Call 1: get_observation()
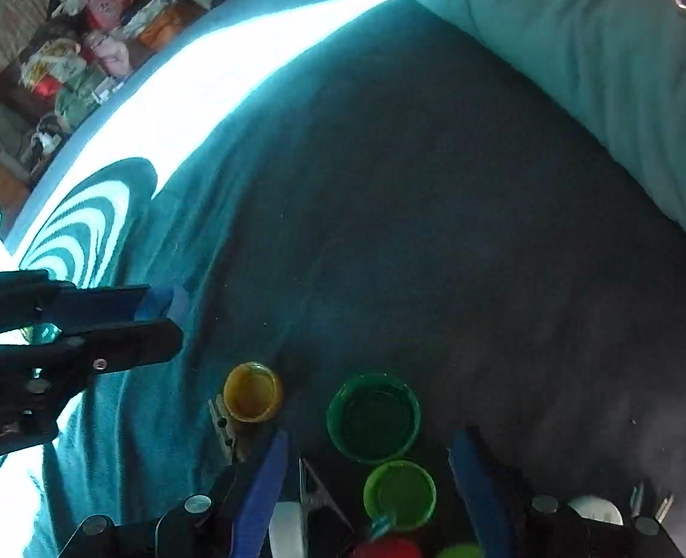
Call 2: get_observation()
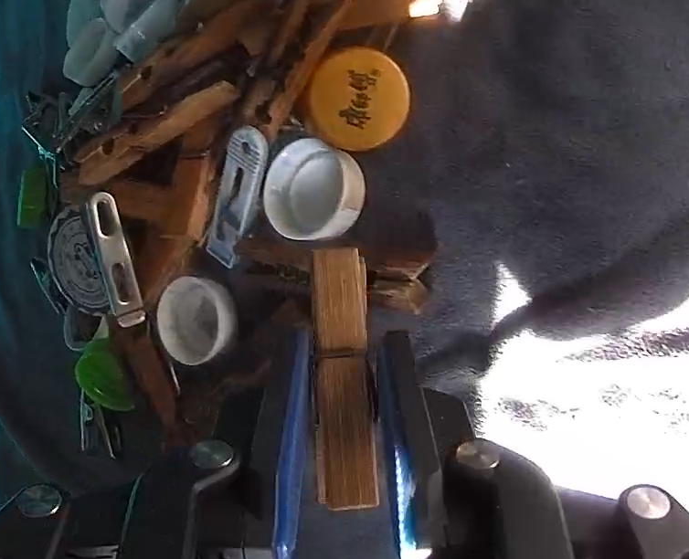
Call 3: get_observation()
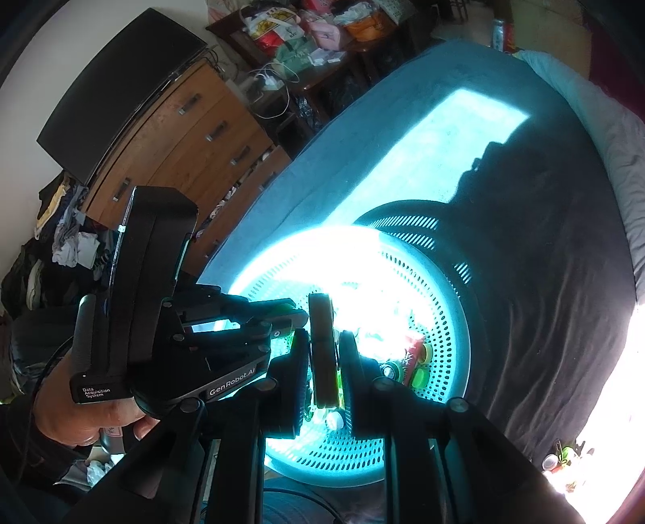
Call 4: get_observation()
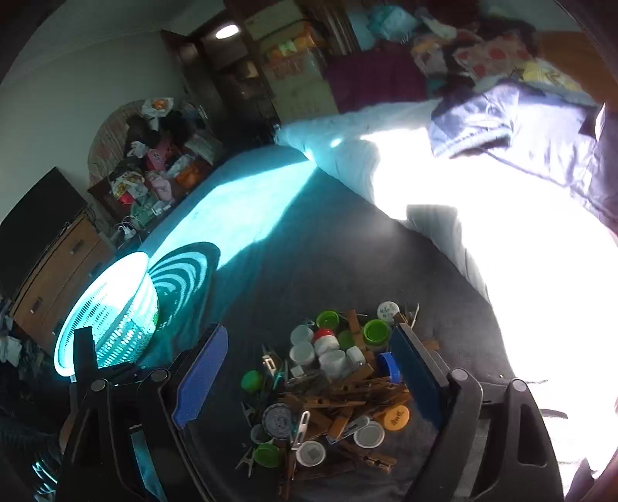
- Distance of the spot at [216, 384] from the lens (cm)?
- 28.6 cm.
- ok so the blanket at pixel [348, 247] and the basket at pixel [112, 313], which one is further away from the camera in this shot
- The basket.
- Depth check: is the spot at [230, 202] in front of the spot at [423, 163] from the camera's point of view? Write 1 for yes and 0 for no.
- 0
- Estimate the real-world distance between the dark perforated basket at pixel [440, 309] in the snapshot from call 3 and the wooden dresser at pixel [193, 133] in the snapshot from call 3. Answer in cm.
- 106.7 cm.
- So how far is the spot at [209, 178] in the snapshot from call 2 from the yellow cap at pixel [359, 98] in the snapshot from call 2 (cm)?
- 4.7 cm.
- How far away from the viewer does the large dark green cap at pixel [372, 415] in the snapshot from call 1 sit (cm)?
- 15.2 cm.
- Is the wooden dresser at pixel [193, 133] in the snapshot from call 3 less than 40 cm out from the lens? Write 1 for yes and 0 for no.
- 0
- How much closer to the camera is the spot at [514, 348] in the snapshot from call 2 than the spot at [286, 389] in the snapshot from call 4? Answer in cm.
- 9.8 cm.
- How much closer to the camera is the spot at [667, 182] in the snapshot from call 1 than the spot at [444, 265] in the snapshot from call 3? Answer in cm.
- 23.1 cm.
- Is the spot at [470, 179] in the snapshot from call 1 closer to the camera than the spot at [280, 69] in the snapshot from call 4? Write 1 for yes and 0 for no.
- 1
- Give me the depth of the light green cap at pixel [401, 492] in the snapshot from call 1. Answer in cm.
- 12.4 cm.
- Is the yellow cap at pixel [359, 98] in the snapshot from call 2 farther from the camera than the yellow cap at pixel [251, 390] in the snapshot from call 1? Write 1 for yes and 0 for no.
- 0
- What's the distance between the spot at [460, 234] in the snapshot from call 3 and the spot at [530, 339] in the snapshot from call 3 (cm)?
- 21.6 cm.
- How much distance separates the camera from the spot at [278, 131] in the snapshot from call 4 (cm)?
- 113.1 cm.
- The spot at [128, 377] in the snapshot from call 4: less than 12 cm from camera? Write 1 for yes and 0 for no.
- 0
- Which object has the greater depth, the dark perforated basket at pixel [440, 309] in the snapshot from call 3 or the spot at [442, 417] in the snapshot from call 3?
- The dark perforated basket at pixel [440, 309] in the snapshot from call 3.
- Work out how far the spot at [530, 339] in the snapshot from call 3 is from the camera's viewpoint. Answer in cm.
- 27.6 cm.
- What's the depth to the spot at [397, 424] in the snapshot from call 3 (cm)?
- 6.4 cm.
